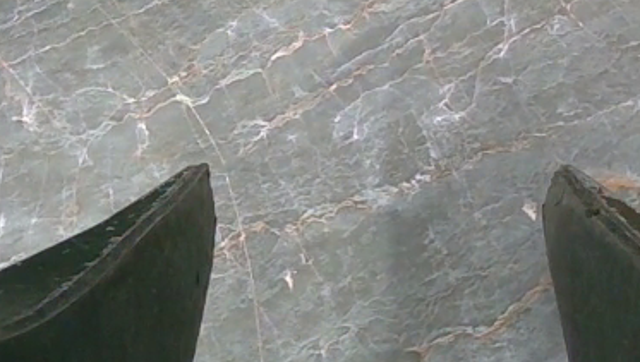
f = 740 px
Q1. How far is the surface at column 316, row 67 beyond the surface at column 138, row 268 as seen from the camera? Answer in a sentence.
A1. Seen from the camera, the surface at column 316, row 67 lies further off than the surface at column 138, row 268 by about 13.6 centimetres.

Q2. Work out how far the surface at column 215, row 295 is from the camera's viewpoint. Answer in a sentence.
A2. Relative to the camera, the surface at column 215, row 295 sits at a depth of 22.7 centimetres.

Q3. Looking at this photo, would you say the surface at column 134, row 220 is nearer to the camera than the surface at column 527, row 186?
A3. yes

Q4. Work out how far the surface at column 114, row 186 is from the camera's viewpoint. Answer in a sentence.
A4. Seen from the camera, the surface at column 114, row 186 lies at a depth of 24.8 centimetres.

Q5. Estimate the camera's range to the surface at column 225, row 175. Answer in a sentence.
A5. Measured from the camera, the surface at column 225, row 175 is 23.9 centimetres away.

